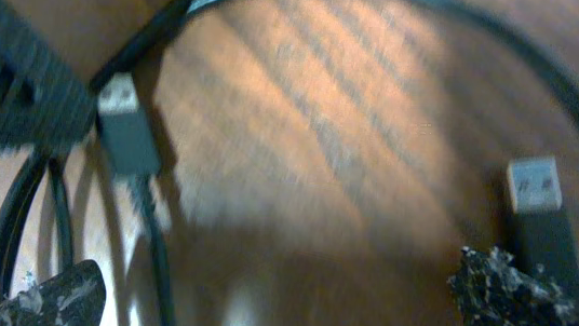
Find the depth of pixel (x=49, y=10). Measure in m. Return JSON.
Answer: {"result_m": 0.12}
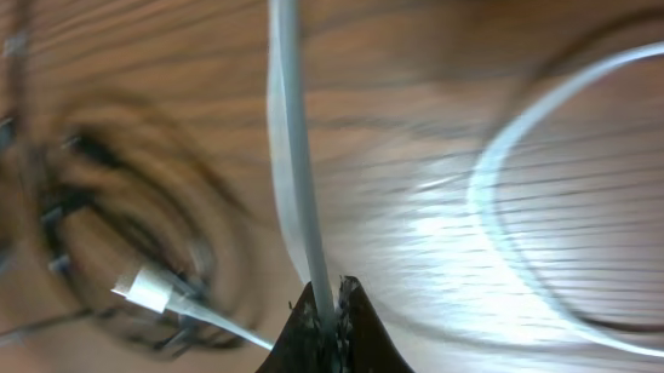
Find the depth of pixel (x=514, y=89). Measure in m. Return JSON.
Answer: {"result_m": 0.13}
